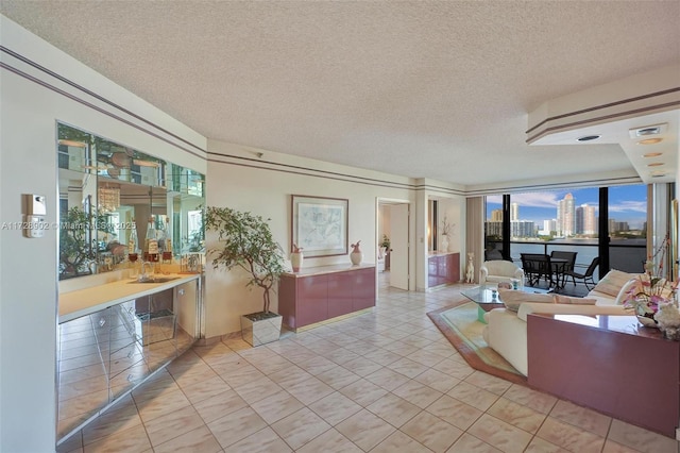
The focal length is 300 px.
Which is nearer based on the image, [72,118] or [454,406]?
[72,118]

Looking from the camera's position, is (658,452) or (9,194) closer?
(9,194)

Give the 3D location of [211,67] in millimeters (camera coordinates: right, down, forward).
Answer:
(-893, -1107, 2080)

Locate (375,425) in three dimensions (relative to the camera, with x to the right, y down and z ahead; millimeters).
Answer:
(266, 1487, 2227)

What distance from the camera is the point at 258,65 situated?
6.73 ft

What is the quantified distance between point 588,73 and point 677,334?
6.26 ft

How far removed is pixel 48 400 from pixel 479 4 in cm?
325

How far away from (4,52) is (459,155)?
4.73 meters

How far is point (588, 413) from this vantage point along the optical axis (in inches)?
93.0

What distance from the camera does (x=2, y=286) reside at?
159cm

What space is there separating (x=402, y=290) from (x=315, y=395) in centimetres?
459

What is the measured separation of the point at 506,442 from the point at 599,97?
2.64 meters

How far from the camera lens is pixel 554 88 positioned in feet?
7.70

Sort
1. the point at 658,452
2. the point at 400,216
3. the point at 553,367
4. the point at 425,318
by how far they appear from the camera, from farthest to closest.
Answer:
the point at 400,216 > the point at 425,318 > the point at 553,367 > the point at 658,452

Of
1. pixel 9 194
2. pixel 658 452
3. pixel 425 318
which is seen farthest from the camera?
pixel 425 318

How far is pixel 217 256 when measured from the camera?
3.84 m

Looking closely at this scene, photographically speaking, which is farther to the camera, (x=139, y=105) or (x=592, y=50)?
(x=139, y=105)

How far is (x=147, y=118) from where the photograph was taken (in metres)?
2.72

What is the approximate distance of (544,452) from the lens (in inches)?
76.9

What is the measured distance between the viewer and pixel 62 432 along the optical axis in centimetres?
188

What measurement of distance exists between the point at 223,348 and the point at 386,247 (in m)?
6.95

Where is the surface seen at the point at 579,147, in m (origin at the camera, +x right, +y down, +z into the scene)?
(3.24, -1.07, 4.04)

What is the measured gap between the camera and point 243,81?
89.7 inches
